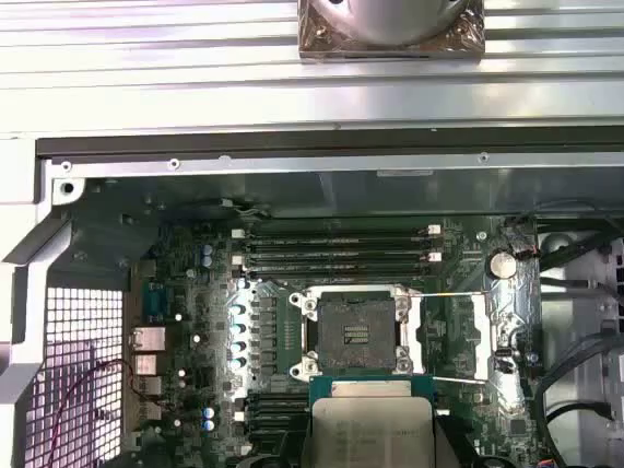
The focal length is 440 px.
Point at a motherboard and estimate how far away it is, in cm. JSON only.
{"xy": [254, 306], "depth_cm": 33.7}
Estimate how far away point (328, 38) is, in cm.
36.8
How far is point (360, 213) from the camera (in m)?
0.34
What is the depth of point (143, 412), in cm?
31.8
